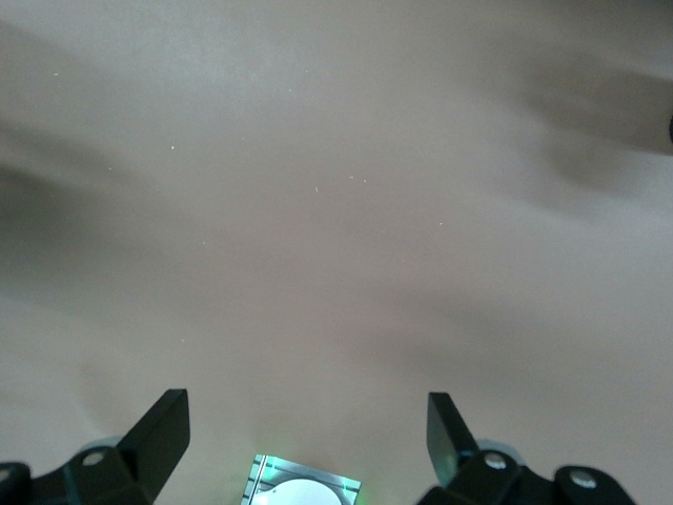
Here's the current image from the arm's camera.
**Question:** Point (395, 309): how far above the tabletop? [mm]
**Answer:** 0 mm

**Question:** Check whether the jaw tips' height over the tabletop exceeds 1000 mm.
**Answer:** no

